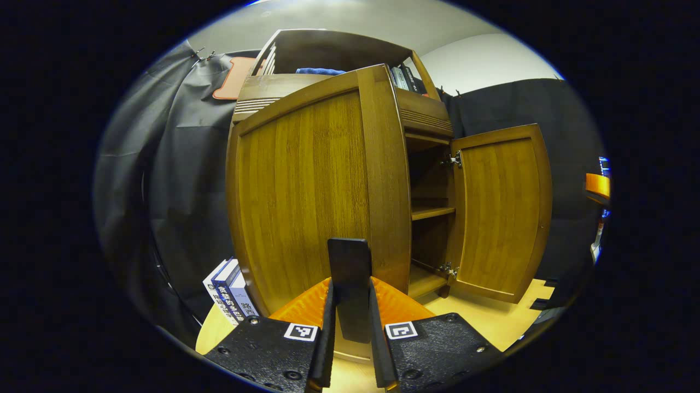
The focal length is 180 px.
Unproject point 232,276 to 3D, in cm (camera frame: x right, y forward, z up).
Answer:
(-7.6, 8.5, -5.8)

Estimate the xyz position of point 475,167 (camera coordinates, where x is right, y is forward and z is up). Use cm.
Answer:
(9.7, 10.7, 2.7)

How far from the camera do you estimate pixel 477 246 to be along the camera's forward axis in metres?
0.108

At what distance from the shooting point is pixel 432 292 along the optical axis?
6.04 inches

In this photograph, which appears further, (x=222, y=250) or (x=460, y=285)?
(x=222, y=250)

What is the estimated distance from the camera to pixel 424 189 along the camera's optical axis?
167mm

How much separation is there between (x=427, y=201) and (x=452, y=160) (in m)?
0.056

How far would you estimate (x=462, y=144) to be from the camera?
11.3 centimetres

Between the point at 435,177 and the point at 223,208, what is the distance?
224mm

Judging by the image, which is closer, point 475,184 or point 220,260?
point 475,184

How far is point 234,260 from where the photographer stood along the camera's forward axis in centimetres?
11.1

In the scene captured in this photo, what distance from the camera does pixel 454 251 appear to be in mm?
131

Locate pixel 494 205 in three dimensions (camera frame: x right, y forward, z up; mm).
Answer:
(105, 94, -6)

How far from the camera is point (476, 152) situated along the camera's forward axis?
10.3 centimetres

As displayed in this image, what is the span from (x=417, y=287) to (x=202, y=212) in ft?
0.782

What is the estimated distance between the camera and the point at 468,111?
0.813 ft

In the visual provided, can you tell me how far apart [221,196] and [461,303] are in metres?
0.288

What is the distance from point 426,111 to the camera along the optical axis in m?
0.110

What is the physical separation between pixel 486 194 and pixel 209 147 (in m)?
0.269

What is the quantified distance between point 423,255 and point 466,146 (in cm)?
13.8
